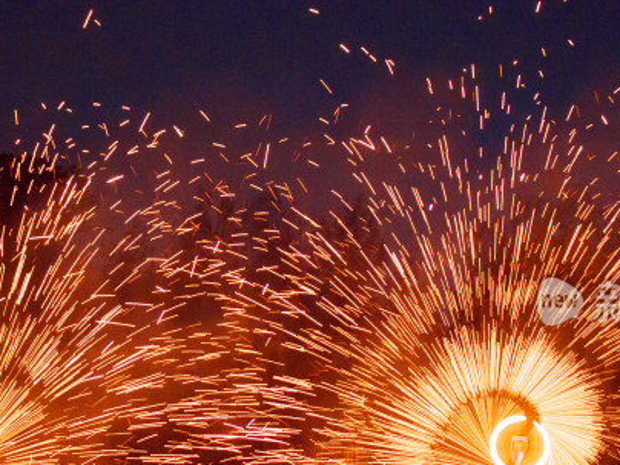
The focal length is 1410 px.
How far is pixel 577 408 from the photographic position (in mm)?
18142

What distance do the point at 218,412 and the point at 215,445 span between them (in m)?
1.76

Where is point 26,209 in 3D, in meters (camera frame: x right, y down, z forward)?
(-5.35, -0.44, 26.52)

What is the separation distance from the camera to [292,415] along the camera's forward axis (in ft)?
75.6

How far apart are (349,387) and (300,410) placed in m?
4.13

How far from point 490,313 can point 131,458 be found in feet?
17.5

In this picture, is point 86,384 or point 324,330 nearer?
point 86,384

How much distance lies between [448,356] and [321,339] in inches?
460

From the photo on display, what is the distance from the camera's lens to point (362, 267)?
34.7 m

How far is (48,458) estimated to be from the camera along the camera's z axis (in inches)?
715

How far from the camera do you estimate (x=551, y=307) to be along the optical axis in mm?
20063

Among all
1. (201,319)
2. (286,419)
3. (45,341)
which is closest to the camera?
(45,341)

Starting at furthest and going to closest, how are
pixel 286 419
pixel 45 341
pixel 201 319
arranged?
pixel 201 319
pixel 286 419
pixel 45 341

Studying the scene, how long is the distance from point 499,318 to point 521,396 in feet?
3.82

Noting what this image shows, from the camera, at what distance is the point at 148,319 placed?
2610 centimetres

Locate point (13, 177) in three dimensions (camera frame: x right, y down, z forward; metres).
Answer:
(-5.49, -1.02, 25.98)

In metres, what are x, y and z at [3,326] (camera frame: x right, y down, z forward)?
(-3.83, 1.17, 17.49)

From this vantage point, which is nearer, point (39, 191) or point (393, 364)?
point (393, 364)

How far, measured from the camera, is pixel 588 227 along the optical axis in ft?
79.1

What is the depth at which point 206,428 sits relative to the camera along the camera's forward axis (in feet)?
72.1

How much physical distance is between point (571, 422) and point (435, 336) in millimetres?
2194

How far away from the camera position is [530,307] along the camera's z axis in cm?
1889

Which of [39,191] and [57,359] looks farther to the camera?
[39,191]
